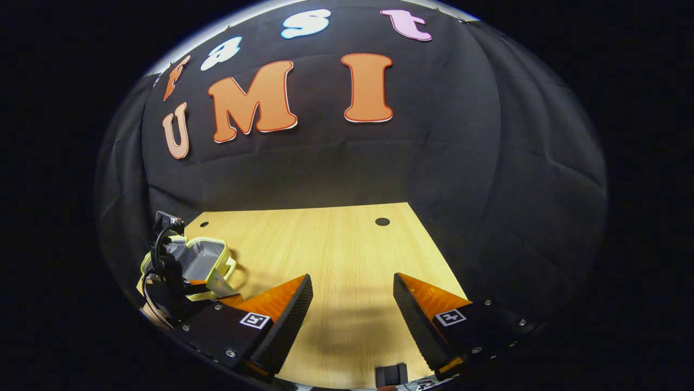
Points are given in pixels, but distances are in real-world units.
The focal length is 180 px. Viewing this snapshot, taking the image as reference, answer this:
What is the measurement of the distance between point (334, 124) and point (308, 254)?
48.3 centimetres

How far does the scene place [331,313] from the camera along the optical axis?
29.7 centimetres

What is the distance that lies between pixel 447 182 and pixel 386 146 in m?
0.337

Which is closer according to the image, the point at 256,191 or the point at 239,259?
the point at 239,259

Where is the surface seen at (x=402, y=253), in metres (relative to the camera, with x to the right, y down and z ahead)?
(0.152, 0.170, 0.457)

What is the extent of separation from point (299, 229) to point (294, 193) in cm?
18.8

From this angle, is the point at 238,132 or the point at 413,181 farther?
the point at 413,181

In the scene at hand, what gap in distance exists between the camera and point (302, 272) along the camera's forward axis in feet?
1.359

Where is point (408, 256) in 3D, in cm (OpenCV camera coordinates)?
(16.9, 17.5, 44.8)

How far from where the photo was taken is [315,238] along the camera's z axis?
548 millimetres

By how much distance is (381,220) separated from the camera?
24.37 inches

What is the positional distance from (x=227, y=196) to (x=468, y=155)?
41.60 inches

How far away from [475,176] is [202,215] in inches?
52.52

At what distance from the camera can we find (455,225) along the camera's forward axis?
689 millimetres

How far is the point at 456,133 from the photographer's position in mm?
539

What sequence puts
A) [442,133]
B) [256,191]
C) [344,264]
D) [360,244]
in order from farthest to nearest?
[256,191] > [442,133] > [360,244] > [344,264]

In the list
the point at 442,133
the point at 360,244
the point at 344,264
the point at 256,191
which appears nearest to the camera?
the point at 344,264

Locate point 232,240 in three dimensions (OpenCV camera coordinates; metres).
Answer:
(-0.437, 0.171, 0.540)

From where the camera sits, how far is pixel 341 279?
388mm

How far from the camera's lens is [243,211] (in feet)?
2.455

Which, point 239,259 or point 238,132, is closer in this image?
point 239,259

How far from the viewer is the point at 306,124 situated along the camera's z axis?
536mm

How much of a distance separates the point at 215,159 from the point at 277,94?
406 millimetres
